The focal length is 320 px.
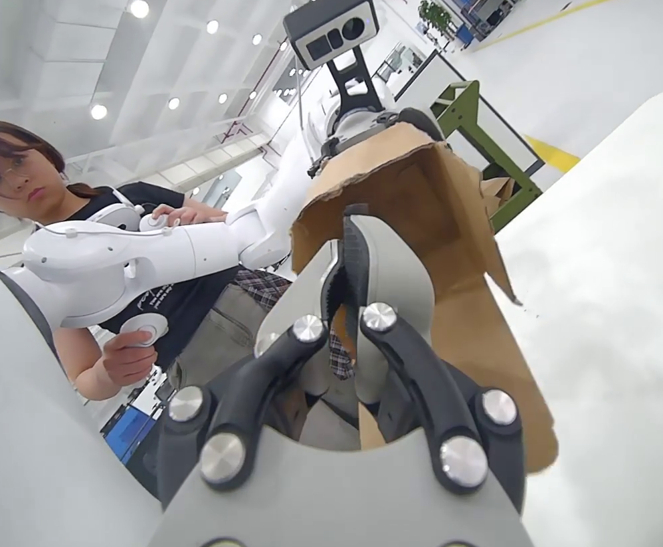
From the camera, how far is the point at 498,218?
81.2 centimetres

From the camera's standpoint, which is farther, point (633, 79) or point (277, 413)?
point (633, 79)

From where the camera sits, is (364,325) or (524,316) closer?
(364,325)

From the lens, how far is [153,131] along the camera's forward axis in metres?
4.686

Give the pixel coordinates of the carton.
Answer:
(432,214)

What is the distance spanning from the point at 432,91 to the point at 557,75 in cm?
121.0

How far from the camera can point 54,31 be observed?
114.26 inches

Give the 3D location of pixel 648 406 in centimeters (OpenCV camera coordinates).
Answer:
(25.9, 11.3, 23.7)

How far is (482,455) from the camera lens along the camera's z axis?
0.058 m

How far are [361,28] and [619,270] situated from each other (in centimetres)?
36.1

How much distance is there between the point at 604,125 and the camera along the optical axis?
46.96 inches

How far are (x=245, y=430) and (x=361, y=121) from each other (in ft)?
0.881

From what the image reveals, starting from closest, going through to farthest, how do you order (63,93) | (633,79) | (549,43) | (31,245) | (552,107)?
1. (31,245)
2. (633,79)
3. (552,107)
4. (549,43)
5. (63,93)

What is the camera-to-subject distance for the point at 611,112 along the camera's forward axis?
1.195m

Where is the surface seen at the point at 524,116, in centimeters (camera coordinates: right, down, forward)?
(128.3, -104.6, 190.6)

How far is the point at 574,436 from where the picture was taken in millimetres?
280

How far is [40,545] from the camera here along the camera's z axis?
283 millimetres

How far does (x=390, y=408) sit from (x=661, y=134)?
52.8 centimetres
